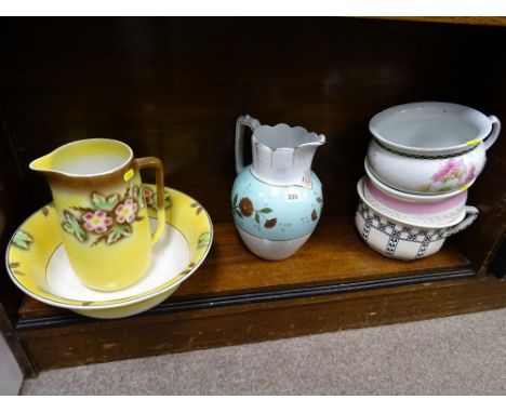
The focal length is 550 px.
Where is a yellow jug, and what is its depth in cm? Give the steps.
Position in the image: (103, 210)
Edge pixels: (83, 140), (124, 287)
Apparent size = √((124 - 83)² + (287 - 140)²) = 153 px
True size ≈ 27.7 cm
Depth = focal length × true size / apparent size = 550 × 27.7 / 153 = 99.6 cm
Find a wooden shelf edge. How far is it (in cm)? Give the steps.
Position in the image: (253, 297)
Edge pixels: (16, 327), (474, 271)
Apparent size = √((474 - 16)² + (327 - 271)²) = 461 px
True size ≈ 97.3 cm
Depth = focal length × true size / apparent size = 550 × 97.3 / 461 = 116.1 cm
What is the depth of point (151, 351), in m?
1.195
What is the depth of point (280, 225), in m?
1.115
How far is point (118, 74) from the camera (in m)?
1.080
